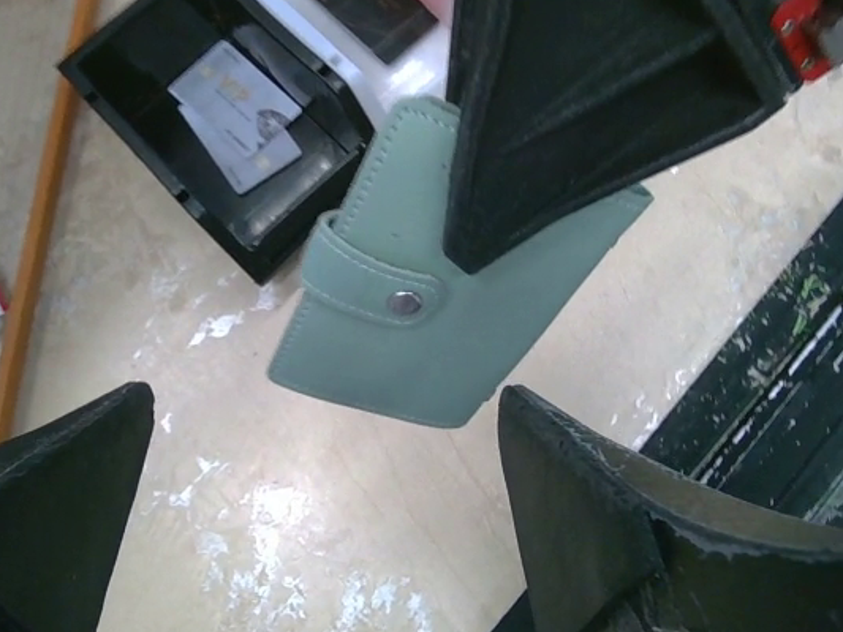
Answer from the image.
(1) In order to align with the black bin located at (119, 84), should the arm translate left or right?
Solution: Left.
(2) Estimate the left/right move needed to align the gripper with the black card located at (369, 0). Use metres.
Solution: Right 0.017 metres.
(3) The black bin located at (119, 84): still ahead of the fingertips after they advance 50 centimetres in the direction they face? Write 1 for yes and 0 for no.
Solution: 0
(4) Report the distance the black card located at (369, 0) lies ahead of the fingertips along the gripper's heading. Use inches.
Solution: 15.3 inches.
